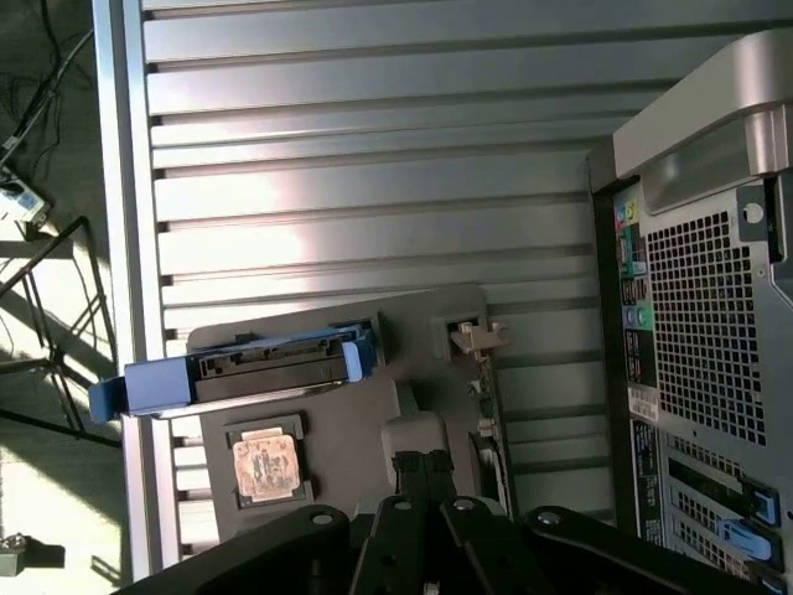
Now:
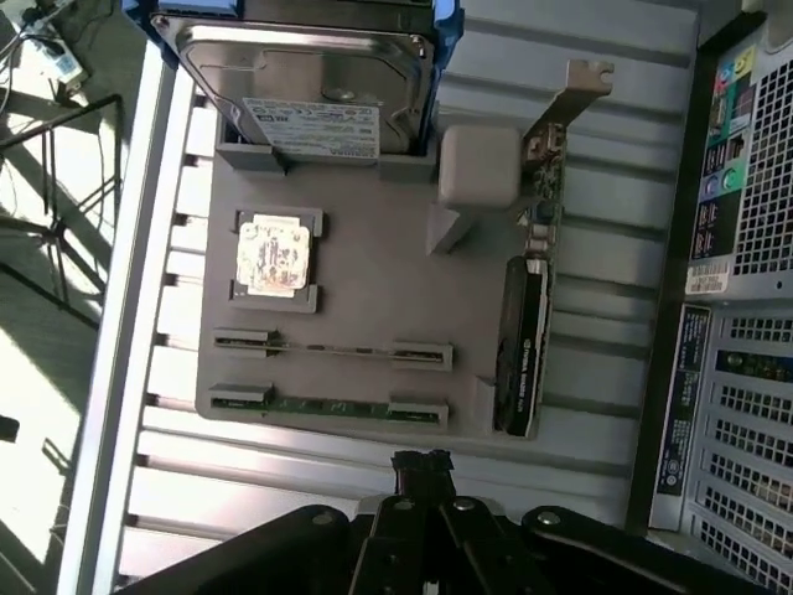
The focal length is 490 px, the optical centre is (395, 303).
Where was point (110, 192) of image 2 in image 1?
[98, 310]
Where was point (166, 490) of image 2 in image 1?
out of view
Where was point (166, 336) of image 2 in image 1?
[191, 544]
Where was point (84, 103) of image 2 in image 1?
[53, 232]
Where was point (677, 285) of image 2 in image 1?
[620, 404]
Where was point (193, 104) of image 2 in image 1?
[165, 338]
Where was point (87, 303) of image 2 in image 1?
[100, 424]
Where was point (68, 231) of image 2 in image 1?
[67, 356]
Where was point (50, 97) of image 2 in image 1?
[20, 238]
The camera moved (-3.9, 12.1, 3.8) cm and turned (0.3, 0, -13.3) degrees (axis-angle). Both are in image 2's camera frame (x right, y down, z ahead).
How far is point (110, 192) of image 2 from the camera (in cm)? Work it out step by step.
Same point in image 1: (98, 310)
Lens distortion: small
With the camera's turn undone = (98, 310) rotated by (-0.3, 0, 13.3) degrees = (104, 244)
Disparity in y = 244 − 192 = 52 px
Pixels from centre = 244 − 303 = -59 px
Depth = (focal length × move down − pixels from centre × move ahead) / disparity = (490 × 12.1 − (-59) × 3.8) / 52 = (5929 − (-224.2)) / 52 = 6153.2 / 52 = 118.3 cm
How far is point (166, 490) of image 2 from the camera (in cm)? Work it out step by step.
Same point in image 1: out of view, so can't triangulate
Estimated depth ≈ 31.8 cm
